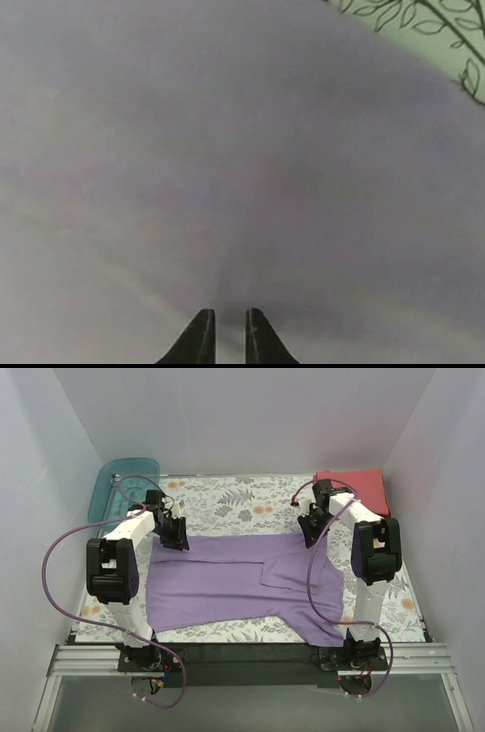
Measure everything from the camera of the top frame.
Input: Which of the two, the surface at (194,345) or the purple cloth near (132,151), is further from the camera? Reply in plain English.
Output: The purple cloth near (132,151), I'd say.
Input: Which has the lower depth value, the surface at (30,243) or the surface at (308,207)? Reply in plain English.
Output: It looks like the surface at (308,207) is nearer.
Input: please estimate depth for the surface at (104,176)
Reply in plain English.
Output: About 15.7 cm from the camera.
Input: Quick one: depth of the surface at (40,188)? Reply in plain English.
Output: 16.3 cm.
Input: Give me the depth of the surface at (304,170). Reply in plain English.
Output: Its depth is about 14.6 cm.
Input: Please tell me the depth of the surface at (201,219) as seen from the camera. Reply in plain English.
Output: About 15.8 cm.
